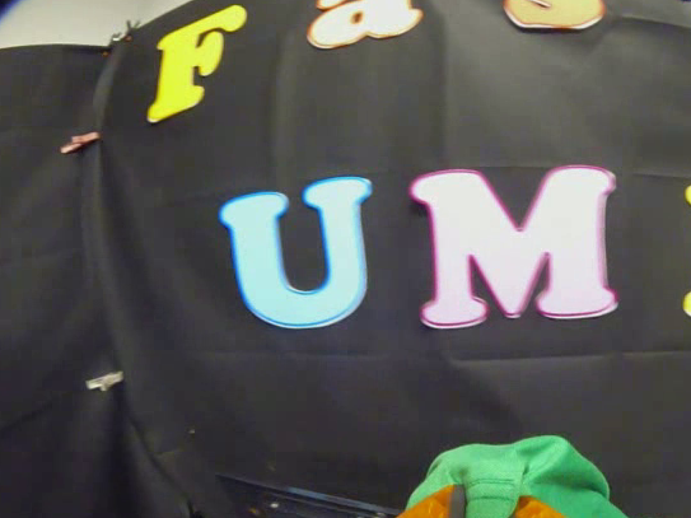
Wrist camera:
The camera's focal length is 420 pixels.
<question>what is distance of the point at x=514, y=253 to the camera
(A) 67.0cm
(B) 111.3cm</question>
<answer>A</answer>
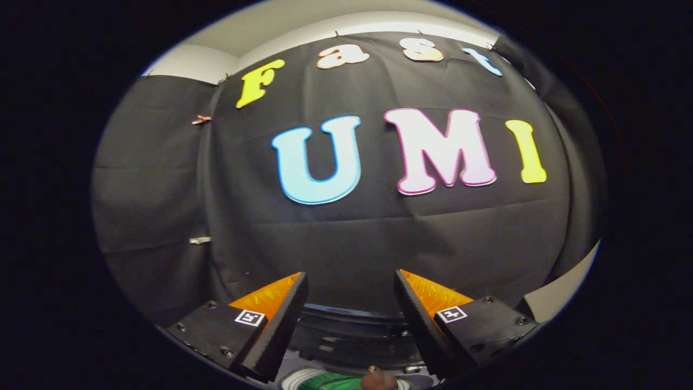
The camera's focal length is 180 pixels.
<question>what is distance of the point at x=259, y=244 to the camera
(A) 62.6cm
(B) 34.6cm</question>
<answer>A</answer>
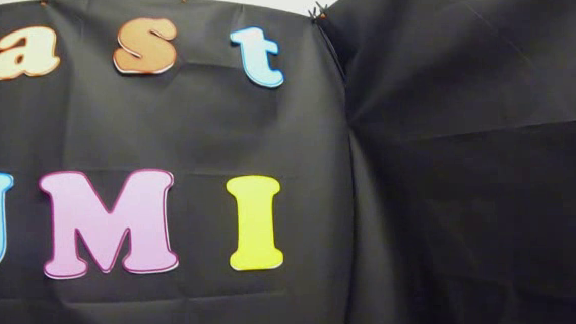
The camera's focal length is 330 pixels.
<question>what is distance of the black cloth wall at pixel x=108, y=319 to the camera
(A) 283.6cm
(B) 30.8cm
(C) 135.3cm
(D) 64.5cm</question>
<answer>D</answer>
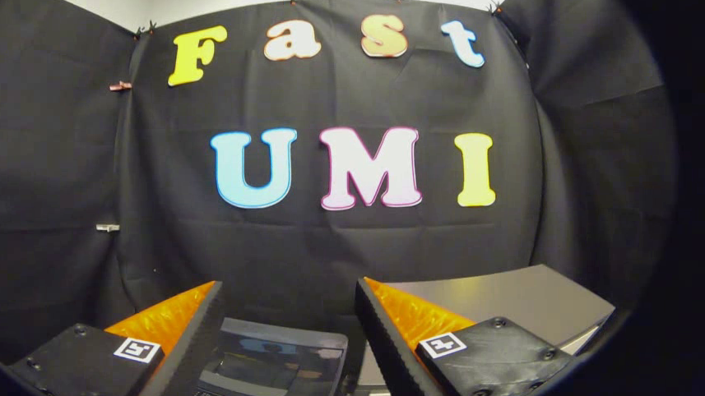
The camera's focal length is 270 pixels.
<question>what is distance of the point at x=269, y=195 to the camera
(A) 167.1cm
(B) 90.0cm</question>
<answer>B</answer>
